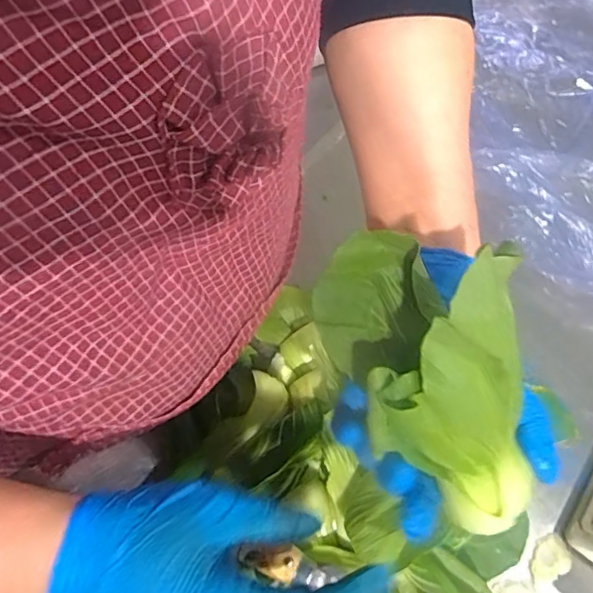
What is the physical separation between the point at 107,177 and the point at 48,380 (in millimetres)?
105

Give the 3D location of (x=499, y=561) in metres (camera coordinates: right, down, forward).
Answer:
(0.153, 0.199, 0.418)

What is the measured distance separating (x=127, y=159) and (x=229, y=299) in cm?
15.2

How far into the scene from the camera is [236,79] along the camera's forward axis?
0.644 feet

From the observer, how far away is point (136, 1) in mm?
160

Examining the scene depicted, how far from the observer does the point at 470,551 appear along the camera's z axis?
420 mm

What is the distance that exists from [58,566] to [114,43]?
0.227m

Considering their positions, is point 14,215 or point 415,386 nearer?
point 14,215

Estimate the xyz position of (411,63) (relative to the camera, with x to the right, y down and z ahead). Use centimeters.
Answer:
(6.8, -13.7, 30.6)

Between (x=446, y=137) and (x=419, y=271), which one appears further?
(x=446, y=137)

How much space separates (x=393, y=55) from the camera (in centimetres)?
30.3

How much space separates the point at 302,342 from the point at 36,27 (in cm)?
36.7

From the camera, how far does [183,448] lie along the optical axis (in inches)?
18.68

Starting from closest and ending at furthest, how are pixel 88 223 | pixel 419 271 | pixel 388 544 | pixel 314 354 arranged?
1. pixel 88 223
2. pixel 419 271
3. pixel 388 544
4. pixel 314 354

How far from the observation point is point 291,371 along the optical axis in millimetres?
499

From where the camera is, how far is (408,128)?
1.014ft

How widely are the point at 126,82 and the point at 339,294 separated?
0.503 feet

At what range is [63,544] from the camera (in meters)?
0.269

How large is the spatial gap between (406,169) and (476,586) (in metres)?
0.291

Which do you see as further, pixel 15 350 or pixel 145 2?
pixel 15 350

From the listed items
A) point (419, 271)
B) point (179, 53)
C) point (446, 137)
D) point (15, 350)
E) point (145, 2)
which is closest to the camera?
point (145, 2)

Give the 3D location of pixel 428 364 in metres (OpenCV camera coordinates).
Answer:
(0.058, 0.029, 0.238)

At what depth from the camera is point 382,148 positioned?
0.316 meters
